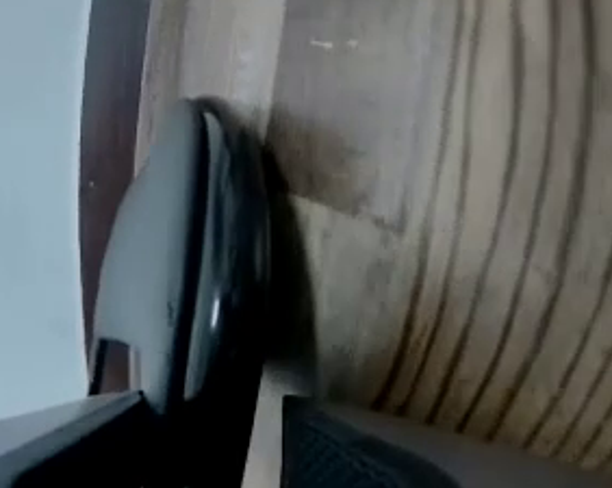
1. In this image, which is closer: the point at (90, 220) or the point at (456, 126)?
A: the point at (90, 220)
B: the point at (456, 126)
B
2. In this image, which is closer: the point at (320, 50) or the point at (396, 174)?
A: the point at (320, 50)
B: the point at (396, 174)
B
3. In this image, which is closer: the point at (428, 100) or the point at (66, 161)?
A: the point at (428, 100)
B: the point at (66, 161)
A
